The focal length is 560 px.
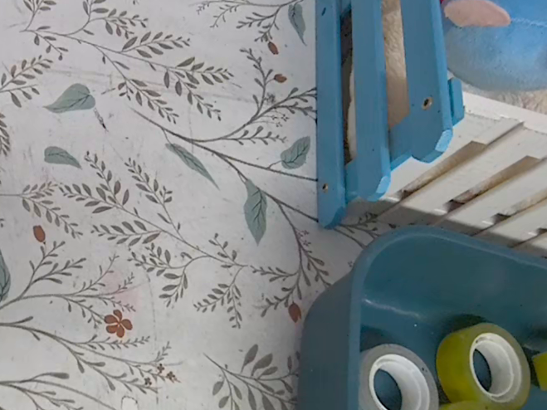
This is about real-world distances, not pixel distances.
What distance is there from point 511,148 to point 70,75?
0.786 feet

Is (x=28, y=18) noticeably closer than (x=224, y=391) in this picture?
No

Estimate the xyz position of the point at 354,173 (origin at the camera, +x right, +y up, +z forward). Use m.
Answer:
(0.042, 0.016, 0.366)

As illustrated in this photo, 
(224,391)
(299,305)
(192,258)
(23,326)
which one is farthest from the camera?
(299,305)

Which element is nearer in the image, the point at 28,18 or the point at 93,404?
the point at 93,404

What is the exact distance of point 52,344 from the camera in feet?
0.86

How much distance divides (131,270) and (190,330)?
1.78 inches

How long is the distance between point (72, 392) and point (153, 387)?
0.144 ft

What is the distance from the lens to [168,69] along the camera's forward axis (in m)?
0.37

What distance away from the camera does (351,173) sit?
1.217 feet

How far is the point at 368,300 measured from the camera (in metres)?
0.37

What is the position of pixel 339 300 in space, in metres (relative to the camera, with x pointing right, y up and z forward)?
(0.029, -0.044, 0.295)

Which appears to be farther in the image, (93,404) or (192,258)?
(192,258)

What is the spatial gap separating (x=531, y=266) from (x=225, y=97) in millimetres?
191

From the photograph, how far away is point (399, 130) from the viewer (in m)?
0.34

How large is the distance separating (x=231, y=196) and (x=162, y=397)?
4.98 inches

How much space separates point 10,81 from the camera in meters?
0.31

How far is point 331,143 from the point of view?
15.38 inches

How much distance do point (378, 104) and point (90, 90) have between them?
0.545 ft

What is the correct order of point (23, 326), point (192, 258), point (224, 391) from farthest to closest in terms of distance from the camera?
point (192, 258)
point (224, 391)
point (23, 326)

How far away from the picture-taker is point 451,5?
36.2cm

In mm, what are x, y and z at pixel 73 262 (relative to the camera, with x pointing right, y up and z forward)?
(-106, -28, 285)

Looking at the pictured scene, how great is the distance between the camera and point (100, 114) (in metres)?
0.33
